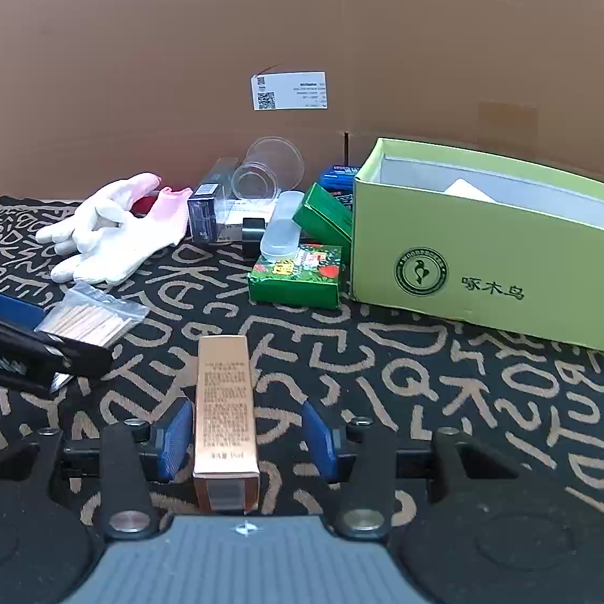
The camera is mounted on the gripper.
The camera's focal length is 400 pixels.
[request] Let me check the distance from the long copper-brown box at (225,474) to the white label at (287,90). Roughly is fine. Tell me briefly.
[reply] Best guess: 381 mm.
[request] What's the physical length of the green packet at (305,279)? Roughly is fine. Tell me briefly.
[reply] 61 mm.
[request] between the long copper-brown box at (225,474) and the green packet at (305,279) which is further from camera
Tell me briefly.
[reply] The green packet.
